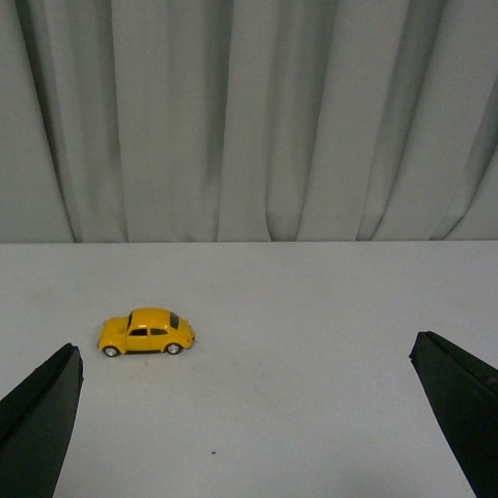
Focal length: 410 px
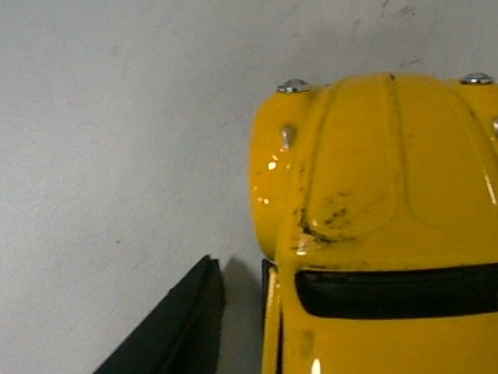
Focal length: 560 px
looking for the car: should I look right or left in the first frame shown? left
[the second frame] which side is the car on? right
